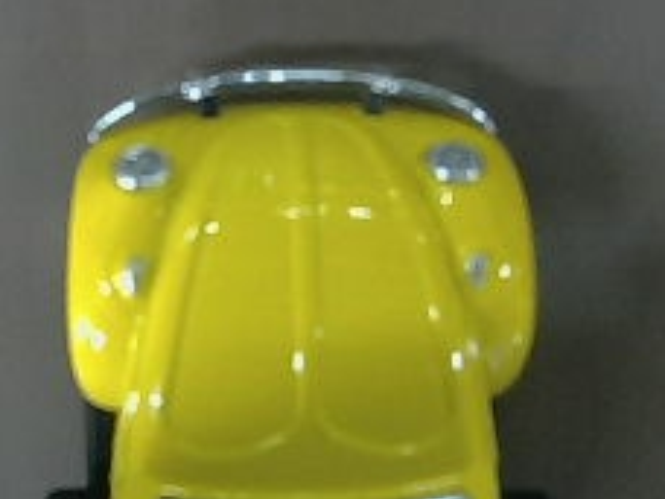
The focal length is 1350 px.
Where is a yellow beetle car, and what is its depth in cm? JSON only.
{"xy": [304, 240], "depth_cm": 13.2}
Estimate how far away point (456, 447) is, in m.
0.13
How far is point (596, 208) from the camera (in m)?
0.15
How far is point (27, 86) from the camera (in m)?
0.15
